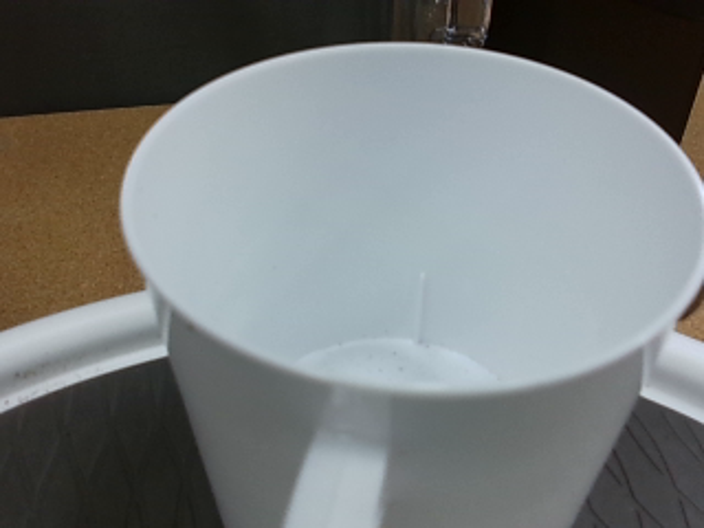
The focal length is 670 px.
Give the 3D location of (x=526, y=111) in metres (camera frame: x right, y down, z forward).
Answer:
(0.027, -0.025, 0.110)

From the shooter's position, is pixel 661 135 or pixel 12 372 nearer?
pixel 661 135

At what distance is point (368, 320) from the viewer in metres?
0.148

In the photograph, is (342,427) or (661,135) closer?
(342,427)

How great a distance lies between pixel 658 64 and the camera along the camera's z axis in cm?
44.5

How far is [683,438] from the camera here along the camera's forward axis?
0.152 metres

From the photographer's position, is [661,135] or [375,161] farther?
[375,161]

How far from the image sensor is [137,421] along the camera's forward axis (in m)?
0.152

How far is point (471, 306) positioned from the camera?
140 millimetres

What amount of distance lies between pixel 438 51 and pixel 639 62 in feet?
1.253

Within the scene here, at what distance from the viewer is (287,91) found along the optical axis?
109 millimetres

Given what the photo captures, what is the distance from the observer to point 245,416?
70 millimetres

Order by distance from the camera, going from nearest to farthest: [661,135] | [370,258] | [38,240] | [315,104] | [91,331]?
[661,135] < [315,104] < [370,258] < [91,331] < [38,240]

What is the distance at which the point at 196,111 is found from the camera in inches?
3.85

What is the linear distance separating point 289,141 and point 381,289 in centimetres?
4.3

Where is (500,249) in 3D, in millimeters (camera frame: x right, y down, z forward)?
(26, -3, 128)

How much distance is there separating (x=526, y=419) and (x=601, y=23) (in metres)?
0.410

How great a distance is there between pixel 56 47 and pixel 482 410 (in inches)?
26.24

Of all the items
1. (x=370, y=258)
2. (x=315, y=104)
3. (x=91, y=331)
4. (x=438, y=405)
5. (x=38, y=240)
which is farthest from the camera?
(x=38, y=240)

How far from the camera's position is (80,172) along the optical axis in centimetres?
56.9

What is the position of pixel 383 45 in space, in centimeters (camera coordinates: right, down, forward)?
(0.3, -3.6, 11.1)
